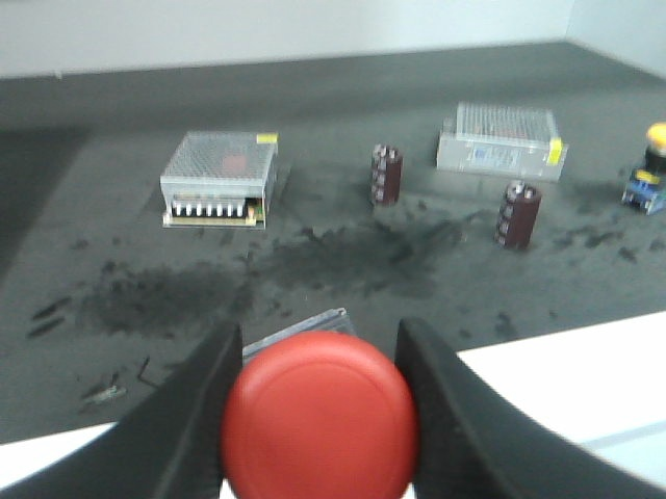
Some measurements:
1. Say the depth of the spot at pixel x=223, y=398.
It's roughly 93 mm from the lens.
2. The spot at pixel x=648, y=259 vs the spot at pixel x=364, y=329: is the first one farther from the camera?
yes
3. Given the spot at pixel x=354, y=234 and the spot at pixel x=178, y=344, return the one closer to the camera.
It's the spot at pixel x=178, y=344.
